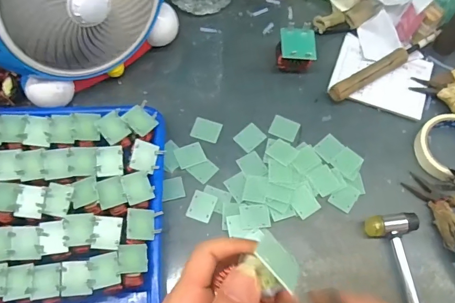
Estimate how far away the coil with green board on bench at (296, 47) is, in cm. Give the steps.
Edge pixels: (296, 27), (296, 73)
Actual span ~ 6.2 cm
Apparent span = 73 - 27 = 46 px
Focal length ~ 400 px
Distance from the camera = focal length * actual span / apparent span = 400 * 6.2 / 46 = 53.9 cm
